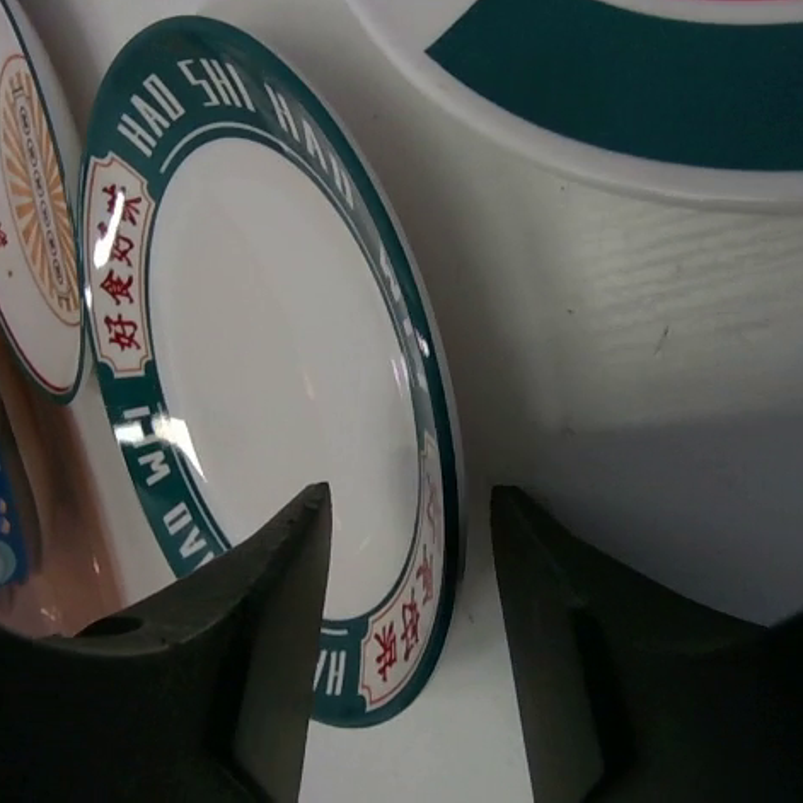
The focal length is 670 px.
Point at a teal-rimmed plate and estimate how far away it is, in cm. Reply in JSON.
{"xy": [268, 346], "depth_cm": 21.3}
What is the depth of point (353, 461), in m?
0.193
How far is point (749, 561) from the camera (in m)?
0.115
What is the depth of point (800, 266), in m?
0.098
